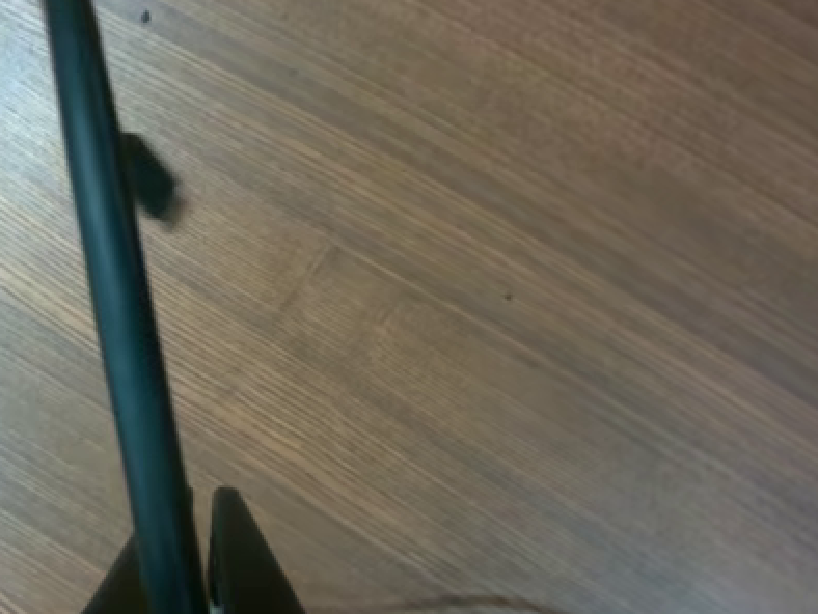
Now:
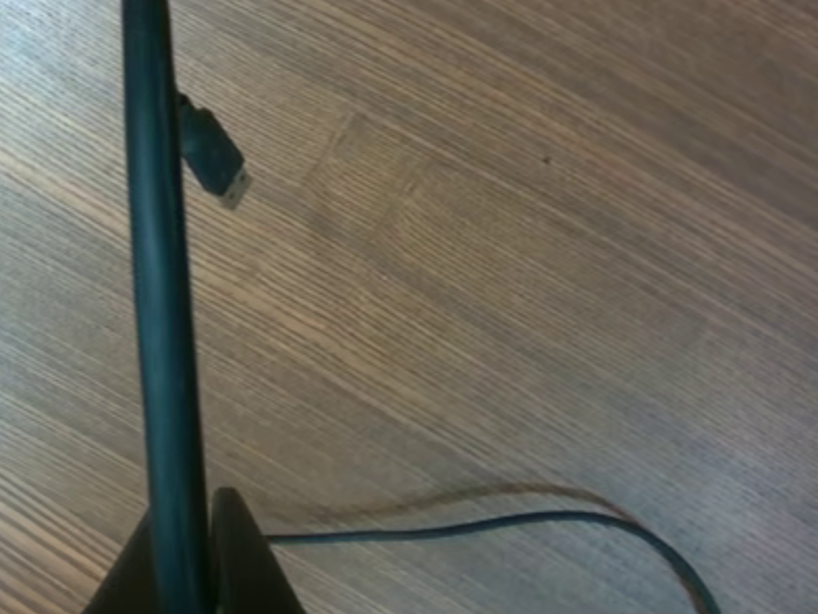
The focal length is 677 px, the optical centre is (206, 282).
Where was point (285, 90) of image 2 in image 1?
[267, 222]
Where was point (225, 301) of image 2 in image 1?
[204, 418]
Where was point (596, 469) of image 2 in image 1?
[562, 597]
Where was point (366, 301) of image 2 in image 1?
[339, 423]
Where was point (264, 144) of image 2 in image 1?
[246, 270]
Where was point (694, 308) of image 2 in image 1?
[649, 440]
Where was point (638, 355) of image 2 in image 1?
[598, 485]
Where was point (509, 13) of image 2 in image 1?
[472, 163]
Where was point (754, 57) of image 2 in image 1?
[691, 212]
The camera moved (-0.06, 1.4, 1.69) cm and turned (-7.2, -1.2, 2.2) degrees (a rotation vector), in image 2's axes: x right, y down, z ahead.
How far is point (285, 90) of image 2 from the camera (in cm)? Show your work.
In image 1: (267, 222)
Lens distortion: small
Without the rotation = (267, 222) rotated by (7.2, 1.2, -2.2) degrees = (279, 132)
Shift in y = 132 - 90 = 42 px
Pixels from centre = 132 - 282 = -150 px
Depth = (focal length × move down - pixels from centre × move ahead) / shift = (677 × 1.4 - (-150) × 1.69) / 42 = (947.8 - (-253.5)) / 42 = 1201.3 / 42 = 28.6 cm
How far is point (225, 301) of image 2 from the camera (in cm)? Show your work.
In image 1: (204, 418)
Lens distortion: small
Without the rotation = (204, 418) rotated by (7.2, 1.2, -2.2) degrees = (222, 331)
Shift in y = 331 - 301 = 30 px
Pixels from centre = 331 - 282 = 49 px
Depth = (focal length × move down - pixels from centre × move ahead) / shift = (677 × 1.4 - 49 × 1.69) / 30 = (947.8 - 82.81) / 30 = 864.99 / 30 = 28.8 cm
